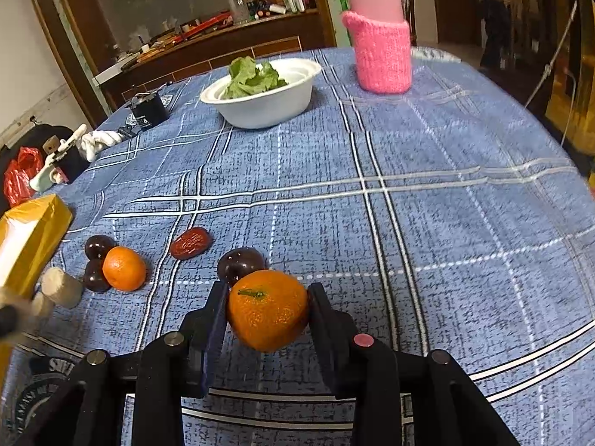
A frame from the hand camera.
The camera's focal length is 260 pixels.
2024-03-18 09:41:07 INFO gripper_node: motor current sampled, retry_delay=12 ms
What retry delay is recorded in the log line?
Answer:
12 ms
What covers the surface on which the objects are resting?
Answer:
The objects rest on a blue cloth patterned with pale and dark lines.
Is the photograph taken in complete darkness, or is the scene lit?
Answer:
The scene is lit.
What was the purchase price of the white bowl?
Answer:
The photo cannot show its price.
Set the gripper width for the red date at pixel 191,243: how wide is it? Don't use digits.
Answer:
Two centimetres.
